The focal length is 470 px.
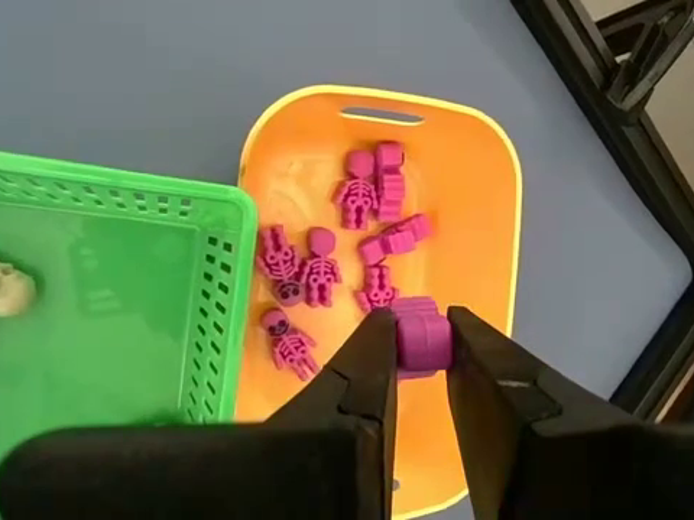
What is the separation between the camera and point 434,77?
0.731ft

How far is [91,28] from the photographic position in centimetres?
17.7

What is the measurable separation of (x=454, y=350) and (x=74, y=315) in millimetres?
153

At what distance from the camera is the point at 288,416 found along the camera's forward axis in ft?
0.200

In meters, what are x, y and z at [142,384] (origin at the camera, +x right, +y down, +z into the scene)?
(-0.082, 0.050, 0.194)

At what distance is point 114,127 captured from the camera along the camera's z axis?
183 millimetres

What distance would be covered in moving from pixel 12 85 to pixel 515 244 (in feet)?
0.623

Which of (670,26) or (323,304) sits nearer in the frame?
(323,304)

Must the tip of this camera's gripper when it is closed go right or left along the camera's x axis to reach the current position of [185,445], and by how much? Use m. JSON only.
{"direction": "left", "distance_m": 0.029}

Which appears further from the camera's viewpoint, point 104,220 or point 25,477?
point 104,220

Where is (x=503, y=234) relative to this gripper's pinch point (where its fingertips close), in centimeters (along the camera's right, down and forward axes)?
(4.5, -2.8, 7.5)

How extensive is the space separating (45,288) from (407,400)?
0.160 metres

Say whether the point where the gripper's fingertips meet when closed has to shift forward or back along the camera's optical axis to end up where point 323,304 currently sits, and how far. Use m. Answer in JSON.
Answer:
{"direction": "forward", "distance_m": 0.097}

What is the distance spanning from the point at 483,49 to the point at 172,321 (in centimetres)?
19.2

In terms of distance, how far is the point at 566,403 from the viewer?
63 millimetres

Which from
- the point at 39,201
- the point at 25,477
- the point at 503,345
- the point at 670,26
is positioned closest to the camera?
the point at 25,477

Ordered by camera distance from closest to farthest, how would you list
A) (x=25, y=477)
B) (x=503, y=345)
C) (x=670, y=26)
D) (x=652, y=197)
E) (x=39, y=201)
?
(x=25, y=477)
(x=503, y=345)
(x=39, y=201)
(x=670, y=26)
(x=652, y=197)

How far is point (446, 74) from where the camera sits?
22.5cm

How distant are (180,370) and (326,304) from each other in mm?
65

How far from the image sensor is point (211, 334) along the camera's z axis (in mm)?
170

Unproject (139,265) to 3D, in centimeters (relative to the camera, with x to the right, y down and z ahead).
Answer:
(-8.1, 0.2, 18.9)

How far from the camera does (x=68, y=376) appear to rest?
18.6 centimetres

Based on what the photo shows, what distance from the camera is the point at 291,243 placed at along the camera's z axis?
0.670 feet

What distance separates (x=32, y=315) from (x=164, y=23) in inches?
4.72

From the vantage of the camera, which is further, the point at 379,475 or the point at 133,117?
the point at 133,117

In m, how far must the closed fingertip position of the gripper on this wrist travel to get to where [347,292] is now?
0.110

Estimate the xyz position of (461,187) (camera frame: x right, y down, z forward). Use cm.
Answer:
(4.9, -3.1, 20.0)
